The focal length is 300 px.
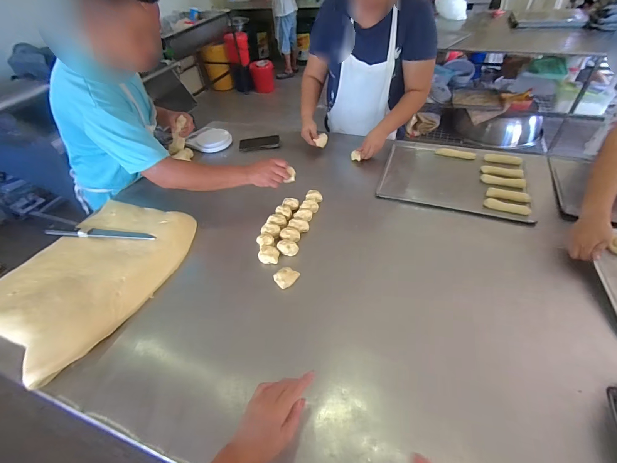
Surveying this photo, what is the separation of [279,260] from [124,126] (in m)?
0.570

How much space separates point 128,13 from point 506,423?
1215 millimetres

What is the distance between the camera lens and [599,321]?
620mm

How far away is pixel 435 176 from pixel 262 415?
91.5 centimetres

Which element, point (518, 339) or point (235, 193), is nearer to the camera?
point (518, 339)

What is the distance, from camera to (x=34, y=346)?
61.4 cm

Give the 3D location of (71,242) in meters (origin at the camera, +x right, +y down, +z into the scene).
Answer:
(-0.662, 0.032, 0.826)

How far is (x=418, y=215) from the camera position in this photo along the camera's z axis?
0.883 m

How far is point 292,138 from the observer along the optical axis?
1256 mm

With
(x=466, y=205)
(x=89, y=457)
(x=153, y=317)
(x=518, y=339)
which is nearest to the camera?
(x=518, y=339)

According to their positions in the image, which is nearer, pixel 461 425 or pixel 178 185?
pixel 461 425

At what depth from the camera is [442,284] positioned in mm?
724

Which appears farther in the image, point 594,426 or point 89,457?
point 89,457

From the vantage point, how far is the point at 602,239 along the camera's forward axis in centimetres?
68.8

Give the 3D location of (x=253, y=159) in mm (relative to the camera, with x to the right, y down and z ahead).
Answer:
(-222, -290, 1192)

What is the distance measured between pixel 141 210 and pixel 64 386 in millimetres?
490

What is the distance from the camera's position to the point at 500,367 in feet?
1.926

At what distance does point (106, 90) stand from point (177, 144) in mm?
356

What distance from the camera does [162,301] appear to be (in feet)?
2.447

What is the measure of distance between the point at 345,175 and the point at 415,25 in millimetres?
556

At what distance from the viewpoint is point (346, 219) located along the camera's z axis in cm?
89.9

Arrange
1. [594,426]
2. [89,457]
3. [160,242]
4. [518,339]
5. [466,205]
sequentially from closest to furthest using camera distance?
[594,426] → [518,339] → [160,242] → [466,205] → [89,457]

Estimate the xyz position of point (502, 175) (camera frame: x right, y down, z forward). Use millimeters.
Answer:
(651, -187, 993)
